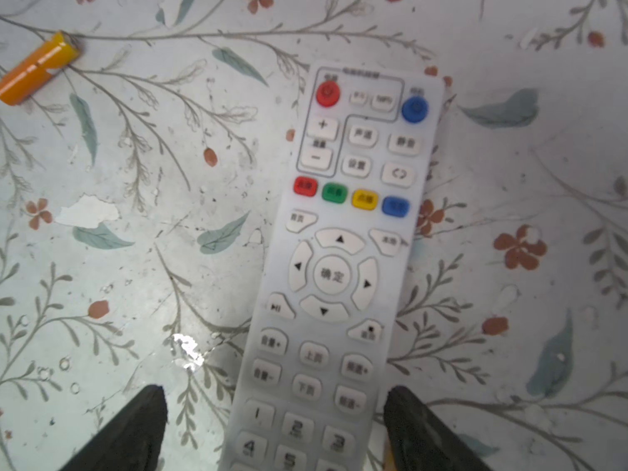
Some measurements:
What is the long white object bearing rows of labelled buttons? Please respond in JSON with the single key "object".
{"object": "remote control"}
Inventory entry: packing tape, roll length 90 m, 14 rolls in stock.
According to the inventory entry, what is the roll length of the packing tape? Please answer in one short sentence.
The roll length of the packing tape is 90 m.
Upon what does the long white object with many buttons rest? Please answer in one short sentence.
It rests on a pale surface with a floral and leaf pattern.
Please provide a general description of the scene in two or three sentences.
A white remote control with many buttons lies on a pale surface decorated with leaves, branches and small reddish-brown flowers. A small orange cylindrical object with a yellowish end is near the upper left corner. Two dark gripper fingers are visible at the bottom edge.
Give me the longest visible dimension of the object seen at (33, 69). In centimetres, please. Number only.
4.3
